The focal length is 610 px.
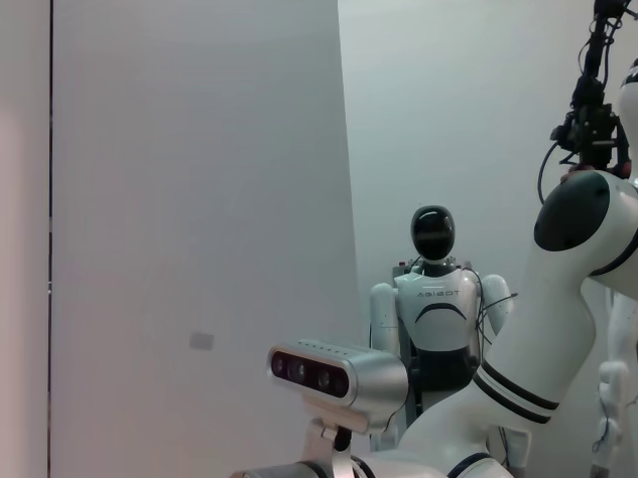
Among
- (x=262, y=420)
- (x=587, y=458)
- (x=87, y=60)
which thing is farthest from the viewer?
(x=587, y=458)

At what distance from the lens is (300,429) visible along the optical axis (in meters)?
0.751

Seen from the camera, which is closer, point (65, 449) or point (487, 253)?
point (65, 449)

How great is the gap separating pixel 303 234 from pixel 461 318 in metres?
1.633

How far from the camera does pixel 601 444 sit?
227.0 centimetres

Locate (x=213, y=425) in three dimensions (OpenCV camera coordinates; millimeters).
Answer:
(-131, 231, 761)

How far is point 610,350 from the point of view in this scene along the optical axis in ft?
7.674

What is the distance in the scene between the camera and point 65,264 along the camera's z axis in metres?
0.812

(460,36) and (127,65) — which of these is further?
(460,36)

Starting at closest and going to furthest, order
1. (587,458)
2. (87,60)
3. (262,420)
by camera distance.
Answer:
(262,420) → (87,60) → (587,458)

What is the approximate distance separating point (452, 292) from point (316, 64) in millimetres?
1612

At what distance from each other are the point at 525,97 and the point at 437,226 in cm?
98.7

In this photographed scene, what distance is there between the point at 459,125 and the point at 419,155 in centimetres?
22.3

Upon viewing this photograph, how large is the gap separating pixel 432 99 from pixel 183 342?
90.78 inches

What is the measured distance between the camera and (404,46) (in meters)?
2.883

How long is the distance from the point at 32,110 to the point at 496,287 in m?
1.874

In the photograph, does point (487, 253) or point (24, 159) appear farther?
point (487, 253)

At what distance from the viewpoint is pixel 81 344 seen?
79.4cm

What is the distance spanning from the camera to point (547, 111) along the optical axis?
9.100 ft

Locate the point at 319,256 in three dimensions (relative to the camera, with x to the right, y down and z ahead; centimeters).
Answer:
(0.0, 2.2, 77.9)

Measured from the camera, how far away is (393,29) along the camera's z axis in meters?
2.898

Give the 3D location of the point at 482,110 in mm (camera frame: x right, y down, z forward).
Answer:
(739, -586, 2808)

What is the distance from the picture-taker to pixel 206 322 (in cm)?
78.2
